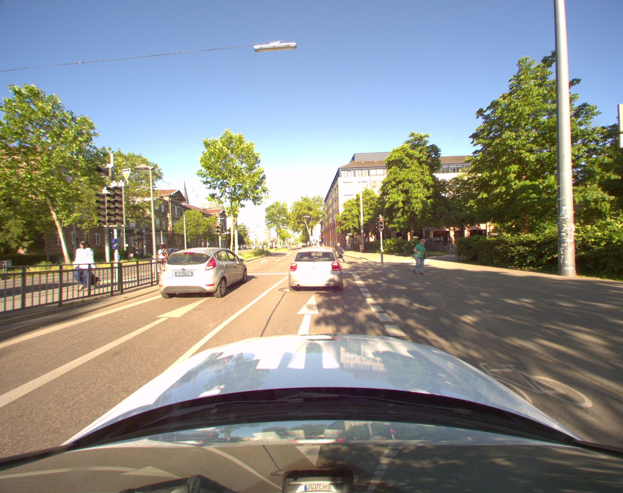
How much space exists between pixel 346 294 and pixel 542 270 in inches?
343

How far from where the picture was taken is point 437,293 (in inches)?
266

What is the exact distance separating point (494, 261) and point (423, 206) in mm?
9960

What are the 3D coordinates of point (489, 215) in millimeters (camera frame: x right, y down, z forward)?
(19154, -3234, 25790)

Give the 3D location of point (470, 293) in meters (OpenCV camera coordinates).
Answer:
(4.30, 1.31, 6.49)

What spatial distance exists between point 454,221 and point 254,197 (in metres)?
26.2

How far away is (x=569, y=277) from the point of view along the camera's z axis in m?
7.88

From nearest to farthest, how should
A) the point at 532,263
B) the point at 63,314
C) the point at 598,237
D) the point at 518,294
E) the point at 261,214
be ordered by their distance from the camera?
the point at 63,314 < the point at 518,294 < the point at 598,237 < the point at 532,263 < the point at 261,214

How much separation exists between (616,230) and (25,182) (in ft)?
99.7

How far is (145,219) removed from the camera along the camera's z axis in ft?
126

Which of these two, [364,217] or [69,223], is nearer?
[69,223]

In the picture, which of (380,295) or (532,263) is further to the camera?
(532,263)

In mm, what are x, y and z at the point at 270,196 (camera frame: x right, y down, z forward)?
(-3968, -4152, 20301)

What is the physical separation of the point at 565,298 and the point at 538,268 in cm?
546

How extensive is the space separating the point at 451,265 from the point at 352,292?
349 inches

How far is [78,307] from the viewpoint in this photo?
5544mm

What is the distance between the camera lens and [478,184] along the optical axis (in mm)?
12859

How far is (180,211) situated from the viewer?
241 feet

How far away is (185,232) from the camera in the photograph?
64.5 metres

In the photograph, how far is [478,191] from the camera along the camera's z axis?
1296cm

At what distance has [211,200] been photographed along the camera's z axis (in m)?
21.4

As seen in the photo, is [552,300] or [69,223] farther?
[69,223]

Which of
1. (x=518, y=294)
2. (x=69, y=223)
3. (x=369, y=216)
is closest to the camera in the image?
(x=518, y=294)
